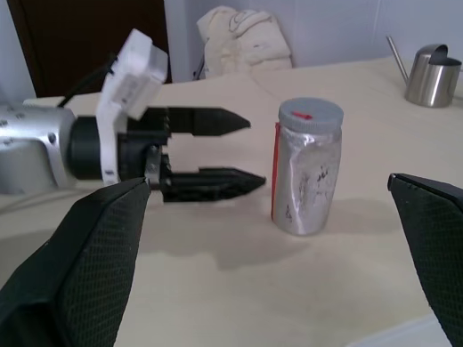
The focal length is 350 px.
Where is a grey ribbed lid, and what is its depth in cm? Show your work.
Location: (301, 115)
Endpoints: (279, 116), (343, 116)
Size in the image = 343 − 279 = 64 px
Physical size ≈ 4.7 cm
Depth = focal length × physical size ÷ size in the image = 350 × 4.7 ÷ 64 = 25.7 cm
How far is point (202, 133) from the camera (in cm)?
31.0
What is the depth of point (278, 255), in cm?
28.5
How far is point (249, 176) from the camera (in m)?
0.250
